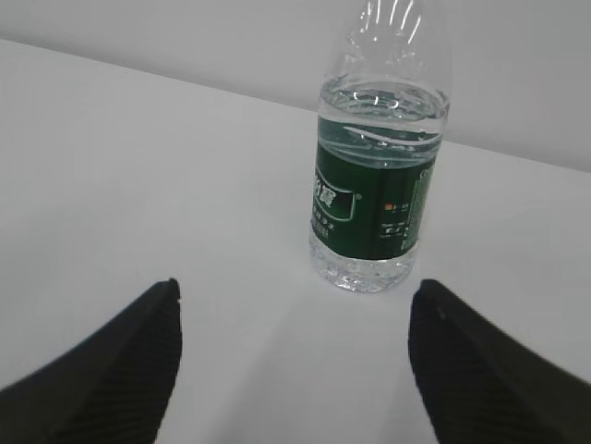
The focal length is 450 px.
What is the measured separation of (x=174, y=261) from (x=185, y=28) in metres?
0.332

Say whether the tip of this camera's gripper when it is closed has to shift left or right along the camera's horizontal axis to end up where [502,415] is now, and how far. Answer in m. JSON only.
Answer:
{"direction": "right", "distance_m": 0.034}

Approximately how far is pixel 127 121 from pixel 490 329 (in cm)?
39.3

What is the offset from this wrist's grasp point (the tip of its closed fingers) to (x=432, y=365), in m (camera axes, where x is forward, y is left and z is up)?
(-0.016, -0.032, -0.012)

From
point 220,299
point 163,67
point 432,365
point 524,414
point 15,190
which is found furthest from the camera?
point 163,67

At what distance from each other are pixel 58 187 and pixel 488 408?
32.3cm

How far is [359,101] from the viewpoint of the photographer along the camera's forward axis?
0.197 m

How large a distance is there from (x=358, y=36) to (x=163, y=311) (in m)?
0.142

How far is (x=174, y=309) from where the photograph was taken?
0.369ft

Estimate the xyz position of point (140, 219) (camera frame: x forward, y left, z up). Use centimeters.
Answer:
(29.7, 10.2, -1.0)

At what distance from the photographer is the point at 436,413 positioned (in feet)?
0.343

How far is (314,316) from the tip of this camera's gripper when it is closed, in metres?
0.118

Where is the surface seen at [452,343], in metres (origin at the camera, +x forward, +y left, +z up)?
(0.094, -0.032, -0.029)

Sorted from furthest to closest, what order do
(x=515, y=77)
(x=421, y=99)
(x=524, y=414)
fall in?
(x=515, y=77), (x=421, y=99), (x=524, y=414)

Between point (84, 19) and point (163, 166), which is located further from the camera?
point (84, 19)

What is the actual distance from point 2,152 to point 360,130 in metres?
0.309

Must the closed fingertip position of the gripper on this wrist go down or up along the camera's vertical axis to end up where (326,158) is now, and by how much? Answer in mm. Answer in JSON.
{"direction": "up", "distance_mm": 48}

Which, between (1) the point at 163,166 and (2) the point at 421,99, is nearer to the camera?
(2) the point at 421,99

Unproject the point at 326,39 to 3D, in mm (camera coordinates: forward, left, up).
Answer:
(438, -28, 159)

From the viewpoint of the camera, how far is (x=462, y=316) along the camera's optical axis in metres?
0.097

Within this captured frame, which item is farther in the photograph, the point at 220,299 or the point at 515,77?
the point at 515,77

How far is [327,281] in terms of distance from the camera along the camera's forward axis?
25.5 centimetres

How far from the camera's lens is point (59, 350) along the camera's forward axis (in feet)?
0.693

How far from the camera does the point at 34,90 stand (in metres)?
0.470

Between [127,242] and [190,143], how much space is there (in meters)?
0.135

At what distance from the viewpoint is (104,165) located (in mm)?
353

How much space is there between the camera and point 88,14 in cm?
55.3
